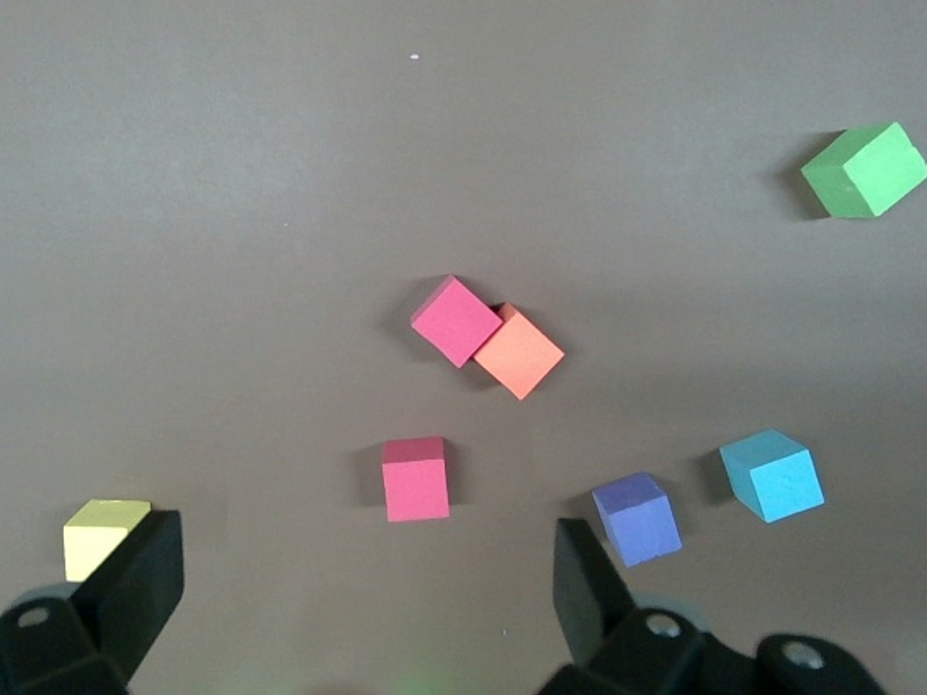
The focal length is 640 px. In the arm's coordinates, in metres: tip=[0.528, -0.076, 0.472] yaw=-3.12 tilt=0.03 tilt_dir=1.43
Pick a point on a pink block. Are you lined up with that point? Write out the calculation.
Pink block: at (453, 319)
Spot straight below the gripper: (401, 316)
Gap right in the image ≈ 0.049 m
Gap up in the image ≈ 0.003 m
Image right, in the arm's axes = (cos(yaw), sin(yaw)) = (cos(-3.12), sin(-3.12)) = (-1.000, -0.022)
Image up, in the arm's axes = (-sin(yaw), cos(yaw)) = (0.022, -1.000)
Move = gap right · image right + gap up · image up = 0.049 · (-1.000, -0.022) + 0.003 · (0.022, -1.000) = (-0.049, -0.004) m
Target = tip + move = (0.528, -0.076) + (-0.049, -0.004) = (0.479, -0.080) m
Length of the move = √((-0.049)² + (-0.004)²) = 0.049 m
Lined up (within 0.02 m)? 0.049 ≥ 0.02, so no
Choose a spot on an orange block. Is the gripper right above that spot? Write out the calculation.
Orange block: at (519, 355)
Spot straight below the gripper: (401, 316)
Gap right in the image ≈ 0.108 m
Gap up in the image ≈ -0.031 m
Image right, in the arm's axes = (cos(yaw), sin(yaw)) = (cos(-3.12), sin(-3.12)) = (-1.000, -0.022)
Image up, in the arm's axes = (-sin(yaw), cos(yaw)) = (0.022, -1.000)
Move = gap right · image right + gap up · image up = 0.108 · (-1.000, -0.022) + (-0.031) · (0.022, -1.000) = (-0.109, 0.029) m
Target = tip + move = (0.528, -0.076) + (-0.109, 0.029) = (0.419, -0.047) m
Length of the move = √((-0.109)² + 0.029²) = 0.113 m
Lined up (within 0.02 m)? 0.113 ≥ 0.02, so no
